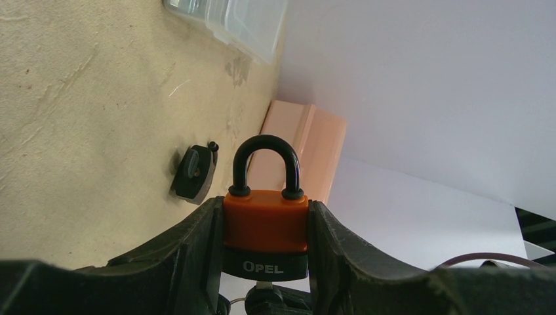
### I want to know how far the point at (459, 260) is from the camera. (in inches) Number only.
34.3

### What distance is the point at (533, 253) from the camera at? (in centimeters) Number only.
107.8

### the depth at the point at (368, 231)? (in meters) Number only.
0.901

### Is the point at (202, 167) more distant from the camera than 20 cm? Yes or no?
Yes

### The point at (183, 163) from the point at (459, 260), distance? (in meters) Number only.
0.932

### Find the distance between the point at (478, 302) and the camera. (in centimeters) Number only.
3.0

